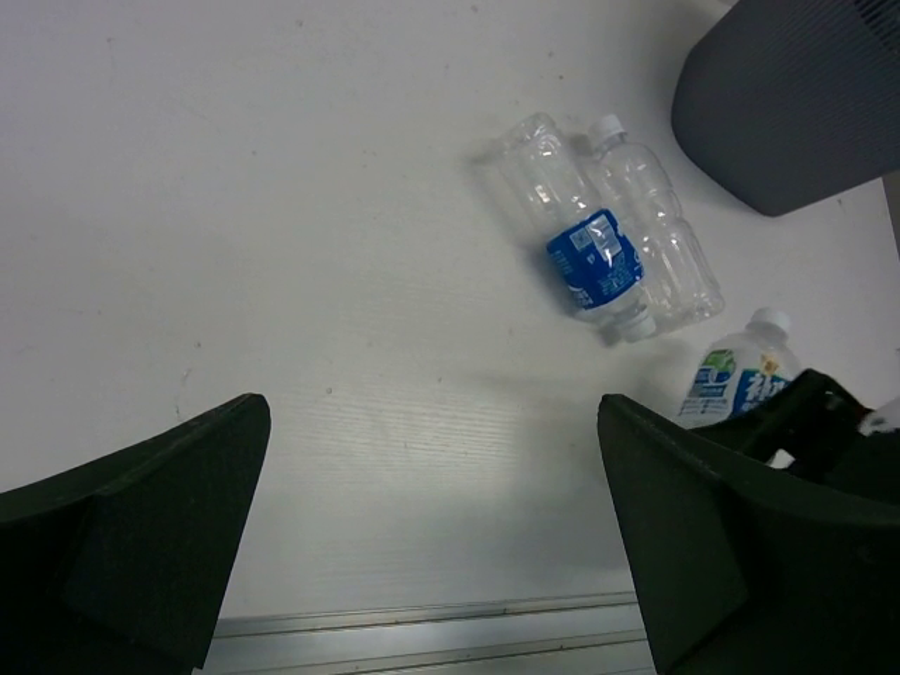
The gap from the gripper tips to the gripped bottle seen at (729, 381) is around 32.4 centimeters.
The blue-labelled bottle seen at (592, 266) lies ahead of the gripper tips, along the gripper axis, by 24.9 centimeters.
